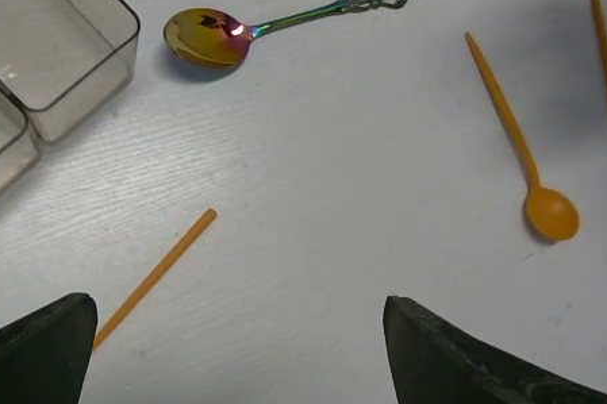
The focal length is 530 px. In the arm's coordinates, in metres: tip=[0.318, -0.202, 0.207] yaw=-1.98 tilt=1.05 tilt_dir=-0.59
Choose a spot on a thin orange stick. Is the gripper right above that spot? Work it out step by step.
Thin orange stick: at (152, 277)
Going straight down, the gripper lands at: (159, 316)
Offset right in the picture ≈ -0.006 m
Offset up in the picture ≈ 0.024 m
Picture right, in the arm's axes = (cos(yaw), sin(yaw)) = (cos(-1.98), sin(-1.98)) = (-0.398, -0.917)
Picture up, in the arm's axes = (-sin(yaw), cos(yaw)) = (0.917, -0.398)
Move = offset right × picture right + offset up × picture up = -0.006 × (-0.398, -0.917) + 0.024 × (0.917, -0.398) = (0.024, -0.004) m
Goal = tip + move = (0.318, -0.202) + (0.024, -0.004) = (0.342, -0.206) m
Length of the move = √(0.024² + (-0.004)²) = 0.024 m
Lined up (within 0.02 m)? 0.024 ≥ 0.02, so no
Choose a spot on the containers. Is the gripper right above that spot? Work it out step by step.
Containers: at (125, 34)
Going straight down, the gripper lands at: (159, 316)
Offset right in the picture ≈ -0.029 m
Offset up in the picture ≈ 0.161 m
Picture right, in the arm's axes = (cos(yaw), sin(yaw)) = (cos(-1.98), sin(-1.98)) = (-0.398, -0.917)
Picture up, in the arm's axes = (-sin(yaw), cos(yaw)) = (0.917, -0.398)
Move = offset right × picture right + offset up × picture up = -0.029 × (-0.398, -0.917) + 0.161 × (0.917, -0.398) = (0.159, -0.037) m
Goal = tip + move = (0.318, -0.202) + (0.159, -0.037) = (0.477, -0.239) m
Length of the move = √(0.159² + (-0.037)²) = 0.163 m
Lined up (within 0.02 m)? 0.163 ≥ 0.02, so no
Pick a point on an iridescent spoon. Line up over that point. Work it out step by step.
Iridescent spoon: at (239, 30)
Going straight down, the gripper lands at: (159, 316)
Offset right in the picture ≈ 0.043 m
Offset up in the picture ≈ 0.184 m
Picture right, in the arm's axes = (cos(yaw), sin(yaw)) = (cos(-1.98), sin(-1.98)) = (-0.398, -0.917)
Picture up, in the arm's axes = (-sin(yaw), cos(yaw)) = (0.917, -0.398)
Move = offset right × picture right + offset up × picture up = 0.043 × (-0.398, -0.917) + 0.184 × (0.917, -0.398) = (0.152, -0.113) m
Goal = tip + move = (0.318, -0.202) + (0.152, -0.113) = (0.470, -0.315) m
Length of the move = √(0.152² + (-0.113)²) = 0.189 m
Lined up before moving (within 0.02 m)? 0.189 ≥ 0.02, so no
